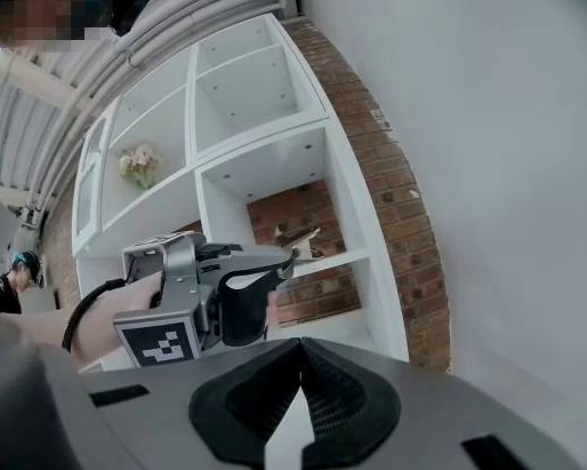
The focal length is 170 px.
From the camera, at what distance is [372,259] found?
0.821 ft

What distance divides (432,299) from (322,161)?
592 millimetres

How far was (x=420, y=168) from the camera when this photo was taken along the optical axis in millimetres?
494

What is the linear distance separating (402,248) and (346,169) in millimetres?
413

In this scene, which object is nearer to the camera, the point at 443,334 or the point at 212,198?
the point at 212,198

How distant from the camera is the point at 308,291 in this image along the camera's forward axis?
564 mm

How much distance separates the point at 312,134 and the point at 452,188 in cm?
41.2

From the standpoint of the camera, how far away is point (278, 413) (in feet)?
0.23

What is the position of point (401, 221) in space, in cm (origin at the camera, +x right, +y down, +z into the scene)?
(37.4, -5.4, 54.1)

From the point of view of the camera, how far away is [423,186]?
51.2 centimetres

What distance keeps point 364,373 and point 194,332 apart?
10.9cm

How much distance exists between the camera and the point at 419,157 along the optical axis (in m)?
0.48

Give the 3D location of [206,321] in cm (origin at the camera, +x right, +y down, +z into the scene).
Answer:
(-6.8, 6.6, 11.6)

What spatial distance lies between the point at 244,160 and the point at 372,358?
36.8 cm

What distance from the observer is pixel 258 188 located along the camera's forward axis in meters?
0.47

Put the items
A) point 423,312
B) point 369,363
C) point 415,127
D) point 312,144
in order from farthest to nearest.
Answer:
point 423,312 → point 415,127 → point 312,144 → point 369,363

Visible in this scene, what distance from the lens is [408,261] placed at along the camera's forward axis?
20.50 inches

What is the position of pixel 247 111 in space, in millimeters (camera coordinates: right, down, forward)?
(-169, -451, 558)

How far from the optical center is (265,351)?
8.0 centimetres

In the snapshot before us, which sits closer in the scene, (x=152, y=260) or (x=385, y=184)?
(x=152, y=260)

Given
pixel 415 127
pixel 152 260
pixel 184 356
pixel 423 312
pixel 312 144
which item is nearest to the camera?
pixel 184 356

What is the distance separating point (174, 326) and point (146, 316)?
0.02 meters

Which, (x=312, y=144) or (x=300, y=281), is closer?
(x=312, y=144)
